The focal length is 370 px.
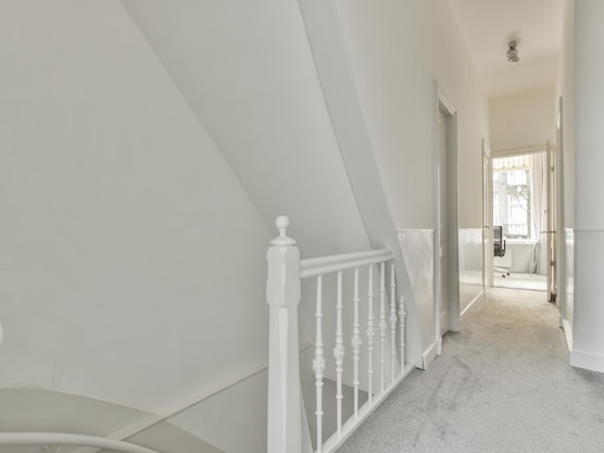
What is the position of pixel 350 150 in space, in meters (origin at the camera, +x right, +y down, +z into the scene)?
(0.23, -0.36, 1.74)

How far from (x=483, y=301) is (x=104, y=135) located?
14.3 feet

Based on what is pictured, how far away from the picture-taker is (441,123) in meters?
3.23

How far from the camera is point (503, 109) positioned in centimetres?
527

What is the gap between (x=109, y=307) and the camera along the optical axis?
156 cm

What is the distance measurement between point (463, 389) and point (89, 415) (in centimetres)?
186

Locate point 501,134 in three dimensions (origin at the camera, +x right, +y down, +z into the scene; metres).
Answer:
(2.81, -1.30, 5.27)

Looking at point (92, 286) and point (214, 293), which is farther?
point (214, 293)

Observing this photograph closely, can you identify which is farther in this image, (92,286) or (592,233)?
(592,233)

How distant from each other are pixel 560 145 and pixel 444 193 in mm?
1272

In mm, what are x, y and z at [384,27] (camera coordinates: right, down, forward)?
(417, -1014, 1884)

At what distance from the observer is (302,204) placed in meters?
2.13

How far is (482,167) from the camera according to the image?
4.60m

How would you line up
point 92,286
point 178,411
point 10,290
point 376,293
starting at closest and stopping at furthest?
point 10,290, point 92,286, point 178,411, point 376,293

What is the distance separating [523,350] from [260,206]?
2.16 m

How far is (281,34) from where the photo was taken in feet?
4.98

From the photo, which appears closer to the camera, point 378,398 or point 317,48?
point 317,48

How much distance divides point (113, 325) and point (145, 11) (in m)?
1.39

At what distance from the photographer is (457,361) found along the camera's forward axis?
8.17 ft

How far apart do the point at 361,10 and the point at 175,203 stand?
1260mm

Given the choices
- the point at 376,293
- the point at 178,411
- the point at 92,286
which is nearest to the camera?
the point at 92,286

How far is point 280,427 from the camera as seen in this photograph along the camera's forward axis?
1.20 meters

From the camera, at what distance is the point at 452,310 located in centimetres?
323
